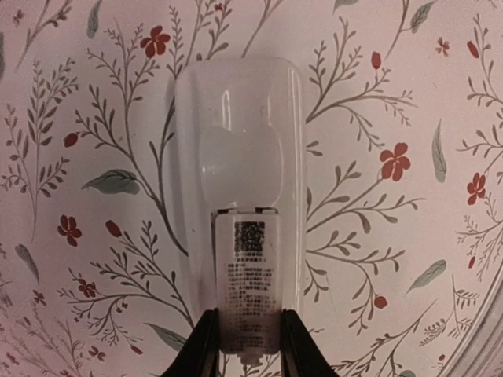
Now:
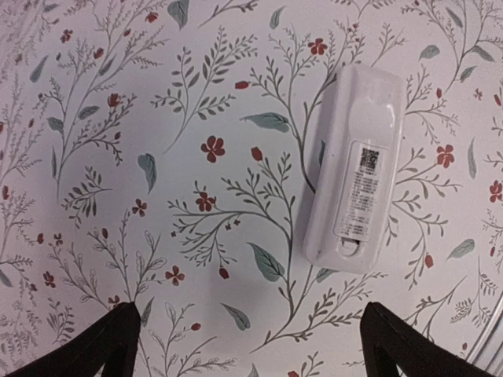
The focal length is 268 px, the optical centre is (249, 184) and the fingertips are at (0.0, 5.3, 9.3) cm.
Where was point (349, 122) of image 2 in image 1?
[201, 179]
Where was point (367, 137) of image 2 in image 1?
[237, 198]
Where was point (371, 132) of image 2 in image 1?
[243, 185]
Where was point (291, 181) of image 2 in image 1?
[163, 254]
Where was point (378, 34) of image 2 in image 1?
out of view
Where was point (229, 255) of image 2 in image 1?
[132, 335]
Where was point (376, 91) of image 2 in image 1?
[237, 108]
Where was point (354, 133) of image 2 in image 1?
[213, 195]
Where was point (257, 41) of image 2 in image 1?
[75, 65]
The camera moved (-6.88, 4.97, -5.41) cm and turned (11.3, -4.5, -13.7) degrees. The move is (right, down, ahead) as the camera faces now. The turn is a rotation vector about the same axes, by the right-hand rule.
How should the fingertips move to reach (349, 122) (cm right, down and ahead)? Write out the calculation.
Match in image 1: (201, 179)
Lens distortion: small
Without the rotation = (201, 179) rotated by (-11.3, 4.5, 13.7) degrees = (218, 223)
Parallax in x = 218 - 349 = -131 px
Pixels from centre = 218 - 249 = -31 px
Depth = (focal length * move right - pixels from centre * move ahead) / parallax = (268 * (-6.88) - (-31) * (-5.41)) / (-131) = (-1843.84 - 167.71) / (-131) = -2011.55 / (-131) = 15.4 cm
Right of the camera ≈ 6.1 cm
Down from the camera ≈ -3.7 cm
Offset = (right, down, depth) - fingertips = (6.1, -3.7, 15.4) - (0.0, 5.3, 9.3) = (6.1, -9.0, 6.1) cm
Between the fingers? no
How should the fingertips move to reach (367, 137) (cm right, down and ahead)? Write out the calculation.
Match in image 1: (237, 198)
Lens distortion: large, but it mostly cancels out here
Without the rotation = (237, 198) rotated by (-11.3, 4.5, 13.7) degrees = (248, 251)
Parallax in x = 248 - 367 = -119 px
Pixels from centre = 248 - 249 = -1 px
Depth = (focal length * move right - pixels from centre * move ahead) / parallax = (268 * (-6.88) - (-1) * (-5.41)) / (-119) = (-1843.84 - 5.41) / (-119) = -1849.25 / (-119) = 15.5 cm
Right of the camera ≈ 7.4 cm
Down from the camera ≈ -2.9 cm
Offset = (right, down, depth) - fingertips = (7.4, -2.9, 15.5) - (0.0, 5.3, 9.3) = (7.4, -8.2, 6.2) cm
Between the fingers? no
